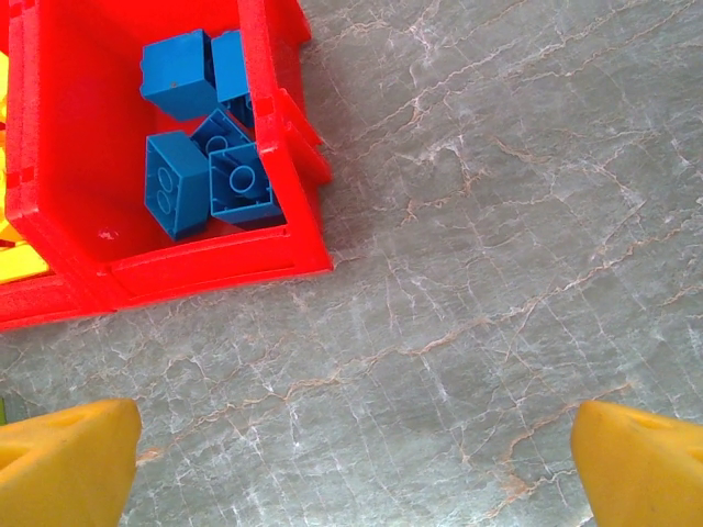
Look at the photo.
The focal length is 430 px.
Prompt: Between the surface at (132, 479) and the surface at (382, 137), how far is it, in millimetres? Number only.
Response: 192

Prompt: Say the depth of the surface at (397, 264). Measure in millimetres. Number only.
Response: 219

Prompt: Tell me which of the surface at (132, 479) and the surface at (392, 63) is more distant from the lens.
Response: surface at (392, 63)

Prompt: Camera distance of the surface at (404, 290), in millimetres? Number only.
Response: 216

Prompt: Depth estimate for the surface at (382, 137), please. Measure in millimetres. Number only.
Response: 232

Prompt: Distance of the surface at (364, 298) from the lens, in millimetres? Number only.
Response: 221

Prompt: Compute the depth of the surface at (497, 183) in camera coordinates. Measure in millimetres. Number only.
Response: 213

